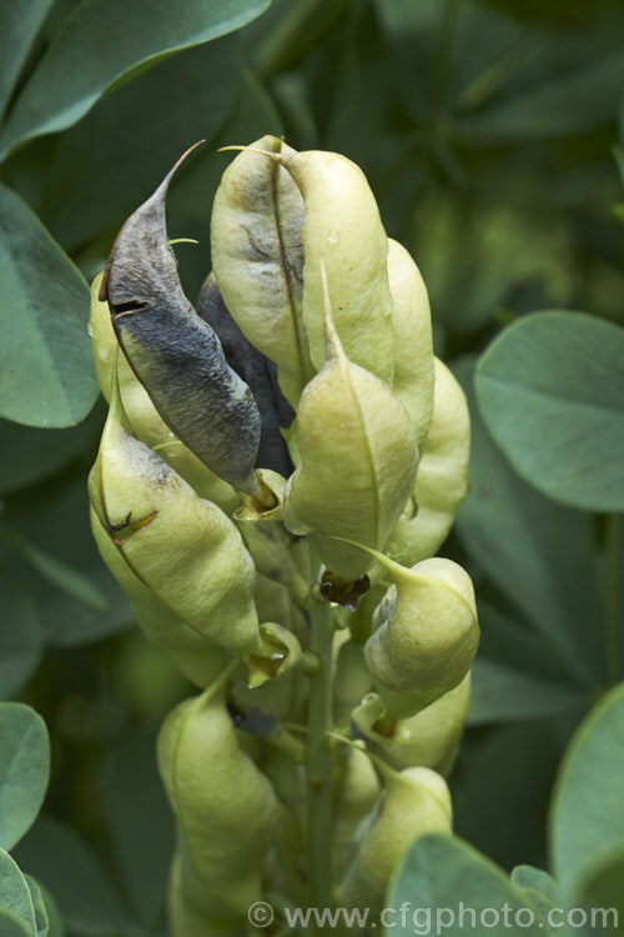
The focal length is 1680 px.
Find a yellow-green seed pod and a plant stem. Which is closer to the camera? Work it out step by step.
Yellow-green seed pod: at (348, 461), depth ≈ 18.2 cm
Plant stem: at (321, 756), depth ≈ 22.2 cm
Comparison: 18.2 < 22.2
Closer: yellow-green seed pod
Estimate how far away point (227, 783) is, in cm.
21.5
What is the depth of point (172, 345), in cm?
19.0
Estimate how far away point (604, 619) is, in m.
0.313
